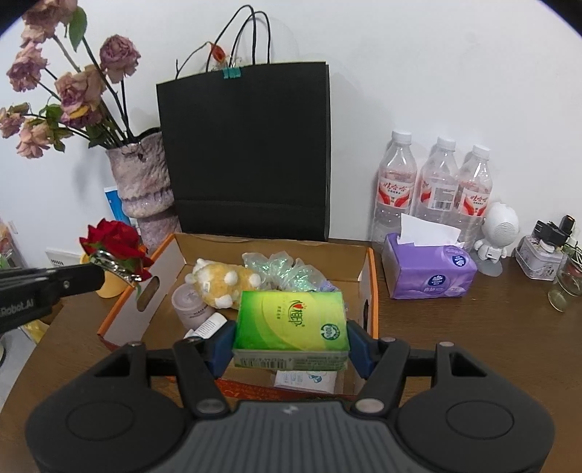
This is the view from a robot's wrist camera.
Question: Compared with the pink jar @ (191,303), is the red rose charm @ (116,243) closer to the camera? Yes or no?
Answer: Yes

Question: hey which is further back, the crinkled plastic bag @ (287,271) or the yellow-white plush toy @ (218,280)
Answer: crinkled plastic bag

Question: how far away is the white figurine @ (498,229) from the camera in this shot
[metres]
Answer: 0.375

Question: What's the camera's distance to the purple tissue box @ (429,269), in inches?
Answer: 13.9

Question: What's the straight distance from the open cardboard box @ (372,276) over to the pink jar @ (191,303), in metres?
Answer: 0.239

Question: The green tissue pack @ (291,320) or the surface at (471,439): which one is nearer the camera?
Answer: surface at (471,439)

